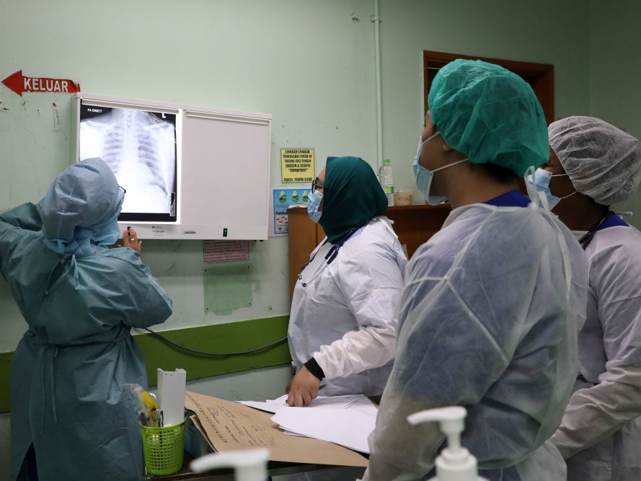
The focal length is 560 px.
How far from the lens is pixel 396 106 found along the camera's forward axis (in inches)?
119

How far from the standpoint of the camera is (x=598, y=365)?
140cm

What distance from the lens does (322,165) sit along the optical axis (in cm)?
282

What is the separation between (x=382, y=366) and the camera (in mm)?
1686

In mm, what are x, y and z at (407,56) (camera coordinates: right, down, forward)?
(477, -1006, 3054)

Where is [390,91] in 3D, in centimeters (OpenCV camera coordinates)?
(38, -81, 301)

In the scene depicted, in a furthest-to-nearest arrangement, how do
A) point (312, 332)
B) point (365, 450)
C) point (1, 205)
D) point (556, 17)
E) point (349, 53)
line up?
point (556, 17) > point (349, 53) > point (1, 205) > point (312, 332) > point (365, 450)

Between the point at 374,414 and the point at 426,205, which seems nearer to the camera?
the point at 374,414

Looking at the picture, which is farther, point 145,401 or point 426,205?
point 426,205

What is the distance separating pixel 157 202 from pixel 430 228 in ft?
5.10

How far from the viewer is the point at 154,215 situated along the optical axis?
2325 mm

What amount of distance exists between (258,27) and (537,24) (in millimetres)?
1856

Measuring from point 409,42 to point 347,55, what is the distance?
0.41 meters

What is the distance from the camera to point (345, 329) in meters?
1.76

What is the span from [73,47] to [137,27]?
0.28m

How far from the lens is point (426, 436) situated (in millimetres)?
886

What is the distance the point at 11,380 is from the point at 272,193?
53.2 inches

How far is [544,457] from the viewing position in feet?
3.41

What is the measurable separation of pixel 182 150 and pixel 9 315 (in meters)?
0.95

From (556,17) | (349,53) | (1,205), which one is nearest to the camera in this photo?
(1,205)

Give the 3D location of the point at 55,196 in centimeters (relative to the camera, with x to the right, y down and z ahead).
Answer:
(-85, -14, 178)

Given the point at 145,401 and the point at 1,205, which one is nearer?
the point at 145,401

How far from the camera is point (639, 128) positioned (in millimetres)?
3323
